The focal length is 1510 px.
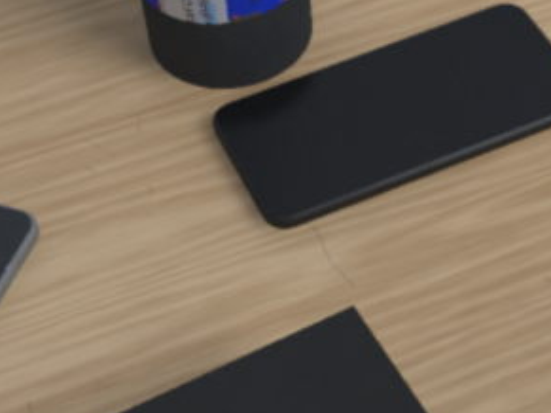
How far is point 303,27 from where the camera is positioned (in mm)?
675

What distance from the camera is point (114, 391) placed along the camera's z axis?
574mm

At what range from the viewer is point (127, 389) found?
0.57m

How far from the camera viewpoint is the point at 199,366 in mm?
578

